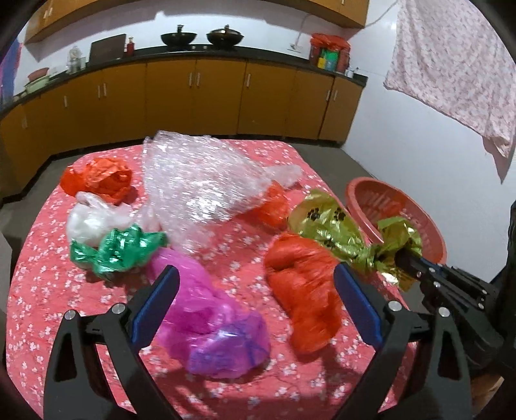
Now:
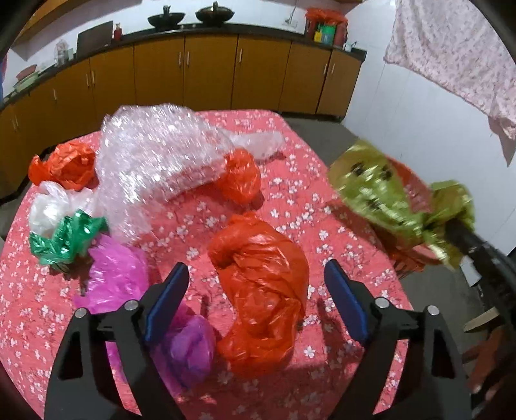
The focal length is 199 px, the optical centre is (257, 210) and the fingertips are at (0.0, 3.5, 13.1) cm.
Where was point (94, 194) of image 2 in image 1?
[143, 211]
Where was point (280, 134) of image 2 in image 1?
[299, 167]
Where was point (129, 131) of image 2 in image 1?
[179, 157]
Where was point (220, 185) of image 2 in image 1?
[256, 211]
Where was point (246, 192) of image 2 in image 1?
[277, 217]
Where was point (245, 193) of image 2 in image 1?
[277, 217]
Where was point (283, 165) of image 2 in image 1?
[300, 194]
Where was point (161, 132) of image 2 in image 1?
[211, 163]
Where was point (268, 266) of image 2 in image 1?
[325, 270]
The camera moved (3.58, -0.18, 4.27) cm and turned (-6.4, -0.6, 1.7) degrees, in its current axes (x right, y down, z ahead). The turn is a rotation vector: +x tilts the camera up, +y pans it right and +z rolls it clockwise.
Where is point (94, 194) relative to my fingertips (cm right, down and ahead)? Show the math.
Match in image 1: (143, 211)
Lens distortion: too large to triangulate
Depth ~ 15.3 cm
Right of the camera ~ -16.7 cm
Down from the camera ~ -1.6 cm
Offset = (right, down, depth) - fingertips = (-16.7, -1.6, 15.3) - (0.0, 3.5, 13.1) = (-16.7, -5.1, 2.2) cm
Between the fingers? no
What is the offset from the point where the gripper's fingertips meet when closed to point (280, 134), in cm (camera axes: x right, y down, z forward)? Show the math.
Match in image 1: (299, 167)
Lens distortion: small
With the camera's turn undone = (299, 167) rotated by (6.4, 0.6, -1.7) degrees = (301, 142)
Parallax in x = 301 - 280 = 21 px
Pixels from centre = 301 - 257 = 44 px
Depth = (focal length * move right - pixels from centre * move ahead) / parallax = (199 * 3.58 - 44 * 4.27) / 21 = (712.42 - 187.88) / 21 = 524.54 / 21 = 25.0 cm
Right of the camera ~ 3.0 cm
Down from the camera ~ -10.1 cm
Offset = (right, down, depth) - fingertips = (3.0, -10.1, 25.0) - (0.0, 3.5, 13.1) = (3.0, -13.6, 11.9) cm
Between the fingers? no
